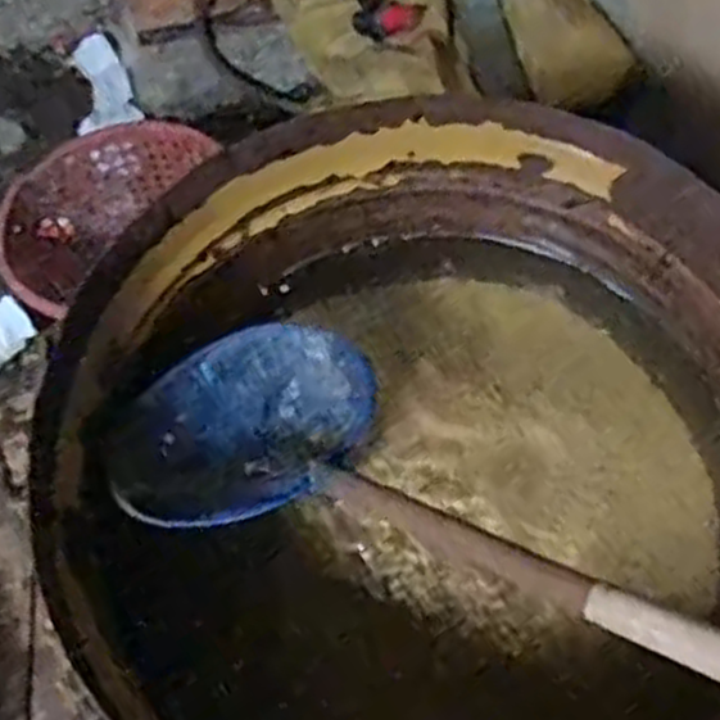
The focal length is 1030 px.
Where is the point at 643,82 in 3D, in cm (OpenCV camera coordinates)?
(43.2, -42.2, 154.1)

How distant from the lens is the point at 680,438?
3.453ft

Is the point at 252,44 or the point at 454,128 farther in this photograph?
the point at 252,44

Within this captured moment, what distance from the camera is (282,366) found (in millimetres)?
959

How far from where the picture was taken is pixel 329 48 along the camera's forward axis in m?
1.58

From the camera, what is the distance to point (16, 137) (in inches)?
65.92

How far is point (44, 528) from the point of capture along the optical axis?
2.478 ft

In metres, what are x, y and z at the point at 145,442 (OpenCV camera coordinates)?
(-0.184, 0.070, 0.901)

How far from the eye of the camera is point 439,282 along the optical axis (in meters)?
1.11

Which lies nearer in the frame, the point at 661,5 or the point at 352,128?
the point at 352,128

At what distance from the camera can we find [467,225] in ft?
3.42

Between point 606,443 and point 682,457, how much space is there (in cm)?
7.8

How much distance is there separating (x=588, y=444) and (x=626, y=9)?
0.86 metres

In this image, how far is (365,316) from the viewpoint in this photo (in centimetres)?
107.4

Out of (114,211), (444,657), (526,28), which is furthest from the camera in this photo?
(526,28)

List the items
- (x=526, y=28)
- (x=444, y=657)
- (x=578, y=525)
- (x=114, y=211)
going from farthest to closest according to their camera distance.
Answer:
1. (x=526, y=28)
2. (x=114, y=211)
3. (x=578, y=525)
4. (x=444, y=657)

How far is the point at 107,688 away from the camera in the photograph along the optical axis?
2.348ft

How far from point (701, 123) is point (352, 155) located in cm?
82.8

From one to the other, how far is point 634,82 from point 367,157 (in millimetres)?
779

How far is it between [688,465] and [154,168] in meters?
0.79

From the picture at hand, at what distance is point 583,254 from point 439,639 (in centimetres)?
39.2

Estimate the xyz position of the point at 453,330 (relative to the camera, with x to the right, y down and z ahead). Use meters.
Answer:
(0.100, -0.031, 1.093)

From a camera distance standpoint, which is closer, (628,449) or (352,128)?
(352,128)
